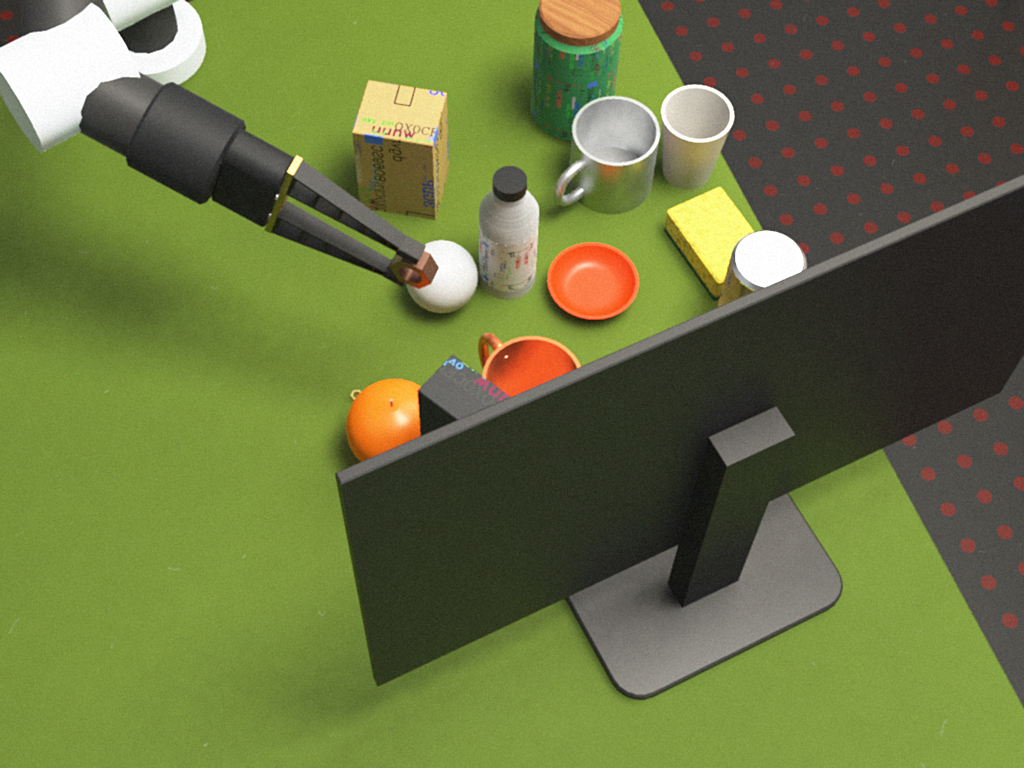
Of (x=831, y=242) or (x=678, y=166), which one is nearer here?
(x=678, y=166)

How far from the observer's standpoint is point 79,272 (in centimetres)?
145.4

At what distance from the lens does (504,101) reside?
156.5 cm

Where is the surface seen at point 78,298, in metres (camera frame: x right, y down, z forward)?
(-0.407, -0.080, 1.440)

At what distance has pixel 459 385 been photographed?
1.20 m

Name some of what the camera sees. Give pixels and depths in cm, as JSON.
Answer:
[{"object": "ball", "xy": [448, 280], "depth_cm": 138.8}, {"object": "mug", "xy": [613, 142], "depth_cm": 152.7}]

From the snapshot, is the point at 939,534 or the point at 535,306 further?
the point at 939,534

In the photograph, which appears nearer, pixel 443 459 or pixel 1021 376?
pixel 443 459

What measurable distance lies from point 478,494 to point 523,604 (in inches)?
9.33

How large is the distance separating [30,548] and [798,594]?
656mm

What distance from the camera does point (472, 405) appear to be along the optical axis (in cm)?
118.7

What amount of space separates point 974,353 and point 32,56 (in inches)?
29.66

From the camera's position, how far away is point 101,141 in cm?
119.4

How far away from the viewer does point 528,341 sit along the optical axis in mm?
1301

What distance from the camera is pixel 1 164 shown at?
59.63 inches

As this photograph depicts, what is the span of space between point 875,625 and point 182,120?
2.299 ft

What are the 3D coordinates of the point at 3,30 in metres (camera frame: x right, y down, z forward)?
(-0.830, -0.577, 2.506)

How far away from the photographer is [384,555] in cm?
97.1
